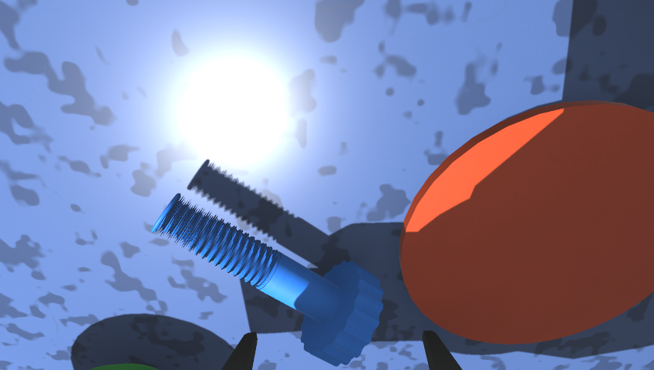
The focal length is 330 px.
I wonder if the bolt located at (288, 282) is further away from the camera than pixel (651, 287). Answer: No
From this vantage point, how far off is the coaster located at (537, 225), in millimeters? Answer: I'd say 98mm.
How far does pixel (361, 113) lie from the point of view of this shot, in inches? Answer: Pixel (361, 113) sits about 3.4in away.
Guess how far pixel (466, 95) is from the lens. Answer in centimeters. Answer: Estimated at 8.5cm.
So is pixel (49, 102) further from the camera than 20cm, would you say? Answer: No
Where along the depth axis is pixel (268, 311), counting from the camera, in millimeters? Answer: About 122mm from the camera.
